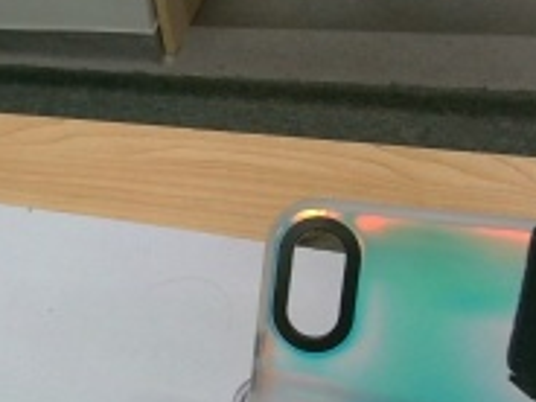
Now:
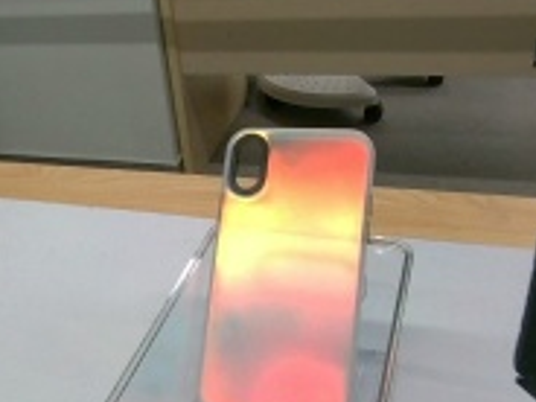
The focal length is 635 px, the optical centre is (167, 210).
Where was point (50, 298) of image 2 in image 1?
out of view
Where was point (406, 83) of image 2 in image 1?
out of view
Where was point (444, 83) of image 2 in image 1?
out of view
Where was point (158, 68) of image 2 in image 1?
out of view
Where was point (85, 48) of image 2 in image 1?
out of view
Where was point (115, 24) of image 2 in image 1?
out of view
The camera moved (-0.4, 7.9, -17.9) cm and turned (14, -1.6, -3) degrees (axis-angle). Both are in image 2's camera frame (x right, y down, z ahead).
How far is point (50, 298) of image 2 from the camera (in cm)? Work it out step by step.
In image 1: out of view, so can't triangulate
Estimated depth: about 41.7 cm
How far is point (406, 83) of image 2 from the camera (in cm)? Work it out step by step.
In image 1: out of view, so can't triangulate
Estimated depth: about 210.3 cm
